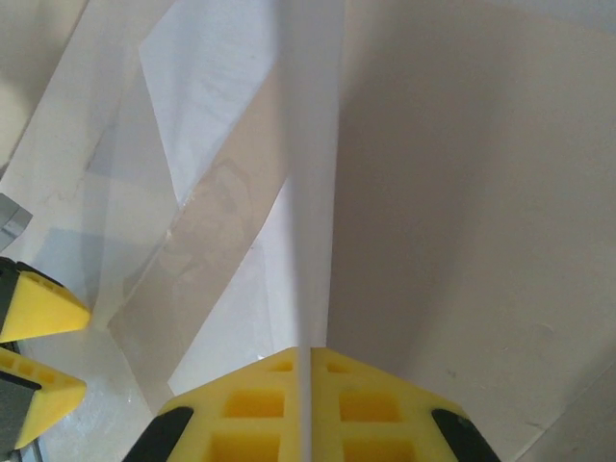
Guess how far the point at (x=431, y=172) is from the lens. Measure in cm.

17.9

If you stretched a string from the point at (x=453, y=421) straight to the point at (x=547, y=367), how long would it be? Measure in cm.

10.5

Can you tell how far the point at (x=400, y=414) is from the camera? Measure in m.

0.064

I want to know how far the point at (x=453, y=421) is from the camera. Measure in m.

0.060

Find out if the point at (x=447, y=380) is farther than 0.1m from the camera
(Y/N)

Y

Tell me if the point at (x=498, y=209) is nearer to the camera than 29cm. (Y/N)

Y

